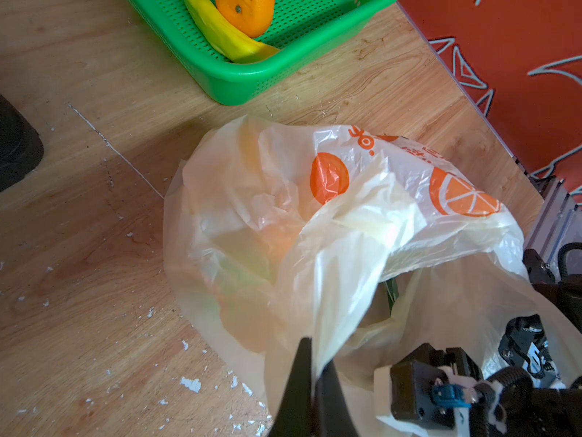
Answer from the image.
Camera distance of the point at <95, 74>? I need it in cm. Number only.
28.8
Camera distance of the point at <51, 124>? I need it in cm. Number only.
26.7
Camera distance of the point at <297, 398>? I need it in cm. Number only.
6.7
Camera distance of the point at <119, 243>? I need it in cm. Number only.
25.8
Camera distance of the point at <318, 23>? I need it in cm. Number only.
38.7
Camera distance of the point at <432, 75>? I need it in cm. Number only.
44.6
